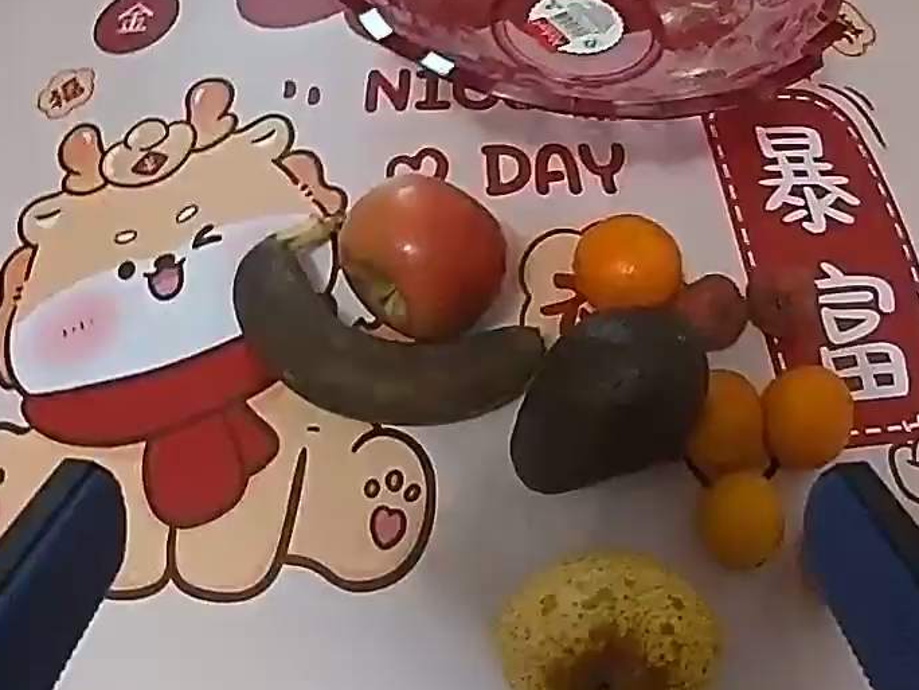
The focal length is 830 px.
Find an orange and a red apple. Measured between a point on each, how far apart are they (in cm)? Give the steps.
Orange: at (806, 402), depth ≈ 29.0 cm
Red apple: at (418, 244), depth ≈ 30.6 cm
Difference across the image ≈ 15.9 cm
Depth difference = 30.6 - 29.0 = 1.6 cm
Straight-line distance = √(difference across the image² + depth difference²) = √(15.9² + 1.6²) = 16.0 cm
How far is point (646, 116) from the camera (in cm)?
32.7
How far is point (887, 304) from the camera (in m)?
0.35
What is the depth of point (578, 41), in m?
0.45
